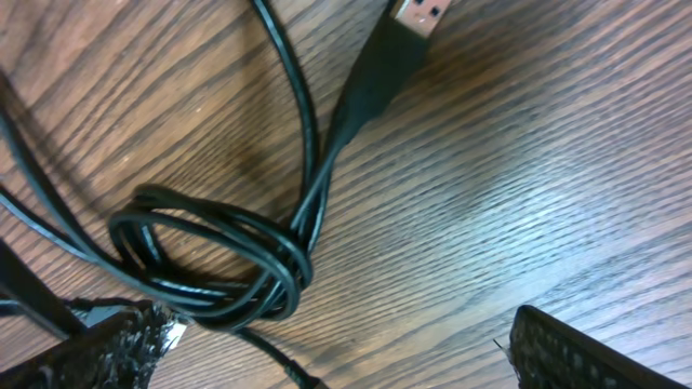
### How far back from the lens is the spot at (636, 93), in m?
About 0.096 m

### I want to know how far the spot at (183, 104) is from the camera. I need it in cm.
About 12.2 cm

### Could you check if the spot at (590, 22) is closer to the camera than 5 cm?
No

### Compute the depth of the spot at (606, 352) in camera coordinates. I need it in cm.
About 6.7 cm

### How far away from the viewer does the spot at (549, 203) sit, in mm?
About 115 mm

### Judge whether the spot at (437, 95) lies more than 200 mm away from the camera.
No

